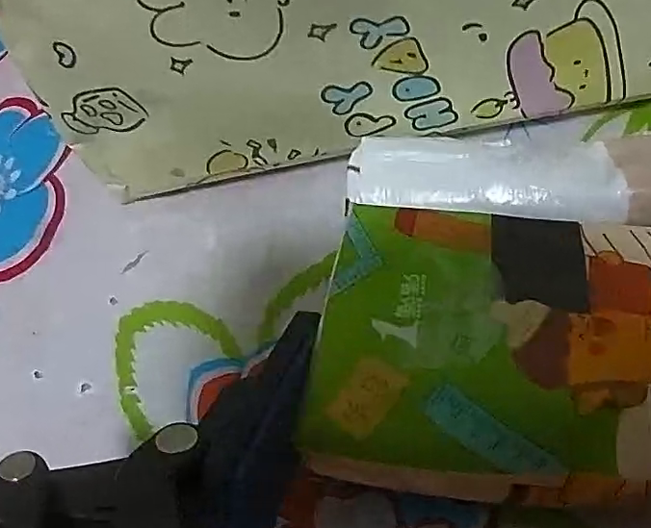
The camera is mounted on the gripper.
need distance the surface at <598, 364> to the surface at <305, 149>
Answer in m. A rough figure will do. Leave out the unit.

0.09

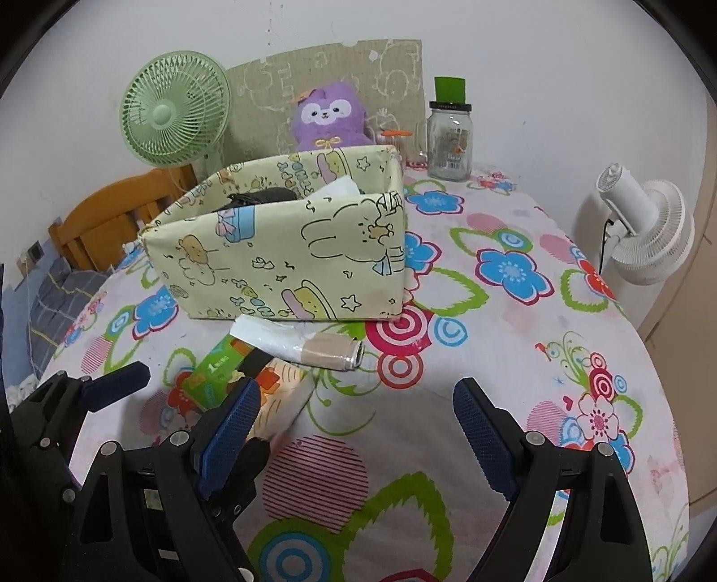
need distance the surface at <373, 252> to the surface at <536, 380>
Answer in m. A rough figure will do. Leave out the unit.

0.14

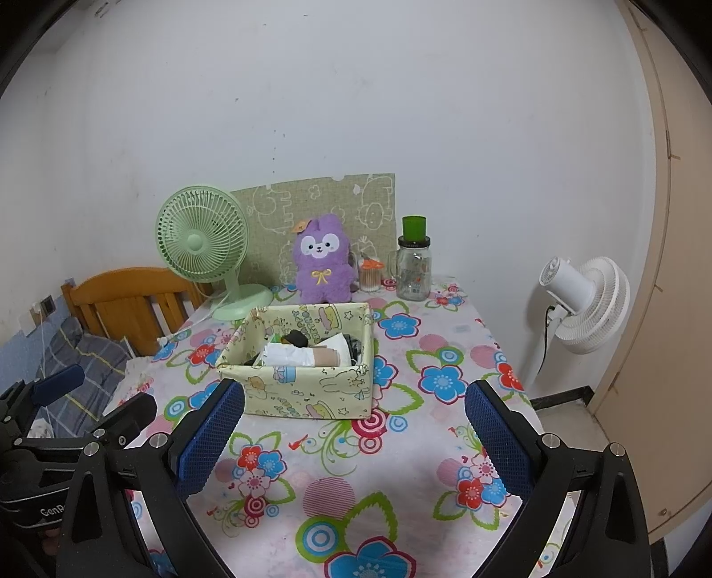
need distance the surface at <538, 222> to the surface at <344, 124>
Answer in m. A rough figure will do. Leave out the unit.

0.60

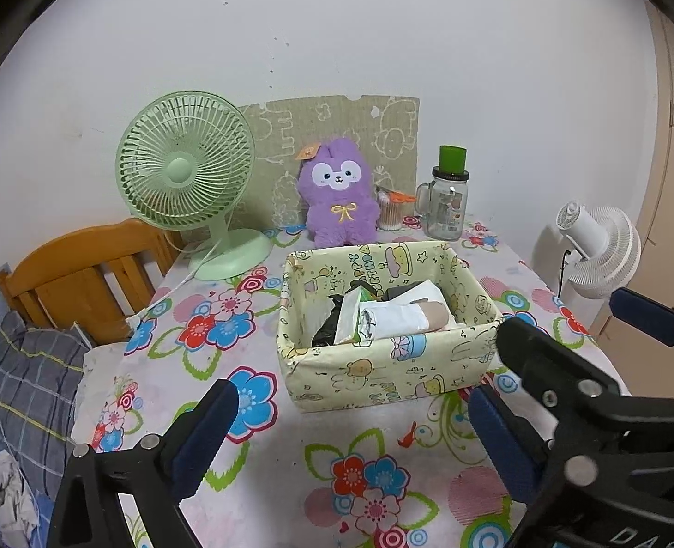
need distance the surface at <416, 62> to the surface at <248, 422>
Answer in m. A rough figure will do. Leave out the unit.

0.68

